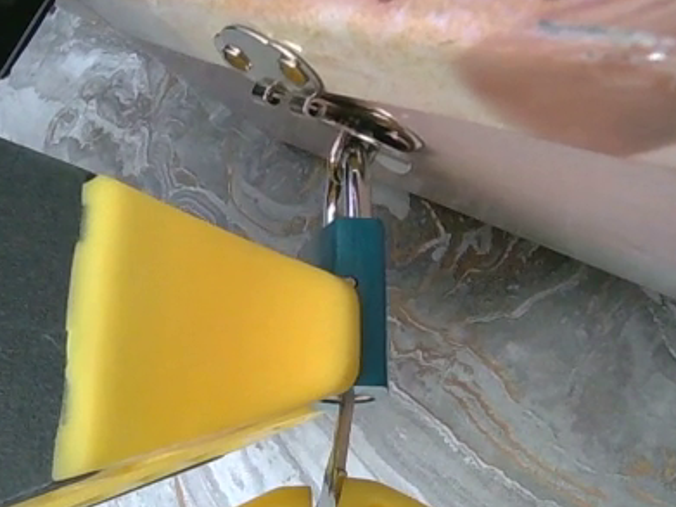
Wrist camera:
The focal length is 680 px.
How far does the spot at pixel [389, 217] lie from the point of view of this shot? I need it in centimeters. 19.0 centimeters
Is the spot at pixel [576, 452] more remote from the camera than the spot at pixel [279, 144]? (yes/no) No
So how far away from us is the spot at pixel [23, 153] in this picture? I need it in centimeters. 7.9 centimeters
Estimate the distance between the camera and the spot at pixel [592, 326]. I need it in centimeters. 14.7 centimeters
How far is the spot at pixel [52, 182] from where the picture was taken? I need it in centimeters. 7.8 centimeters
does the spot at pixel [244, 402] exceed 4.3 centimeters in distance from the camera
(yes/no) Yes
